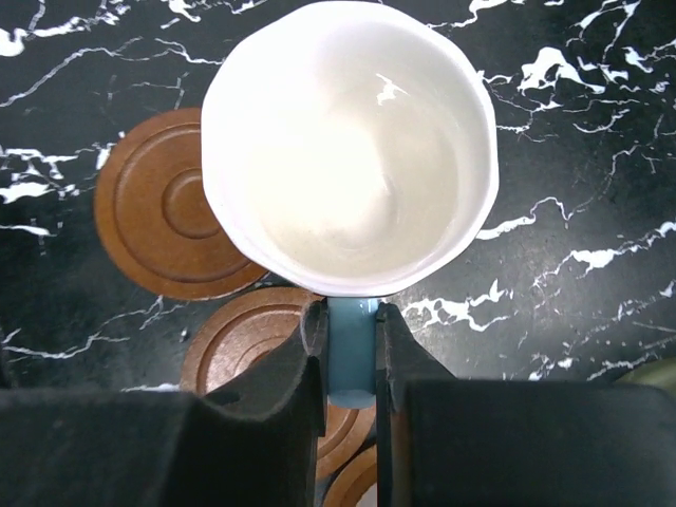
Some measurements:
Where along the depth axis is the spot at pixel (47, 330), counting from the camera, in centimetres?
26.8 centimetres
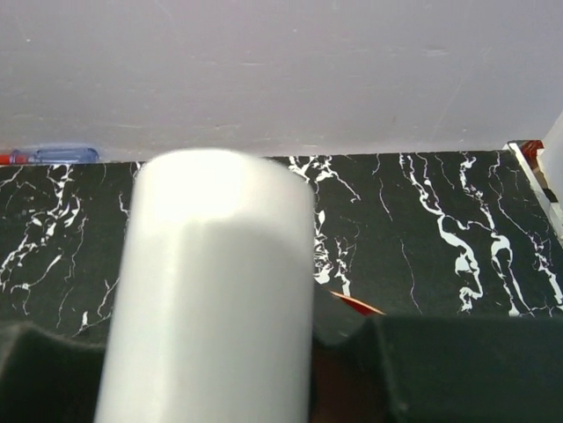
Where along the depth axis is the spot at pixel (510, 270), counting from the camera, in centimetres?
36.1 centimetres
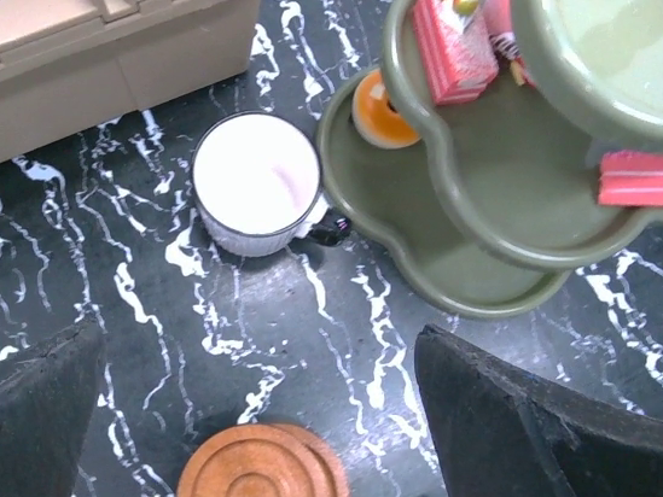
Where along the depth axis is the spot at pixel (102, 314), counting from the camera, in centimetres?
40.2 centimetres
